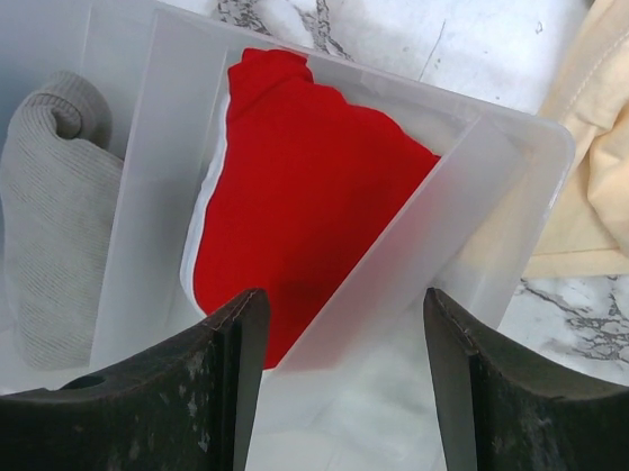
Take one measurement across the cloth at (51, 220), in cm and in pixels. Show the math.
Real size ~ 13.3 cm
Edge pixels: (28, 361), (75, 75)
Size in the image = sqrt((75 - 28)**2 + (361 - 75)**2) = 290 px
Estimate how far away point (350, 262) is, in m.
0.156
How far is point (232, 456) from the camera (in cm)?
10.6
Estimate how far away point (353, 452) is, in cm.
23.0
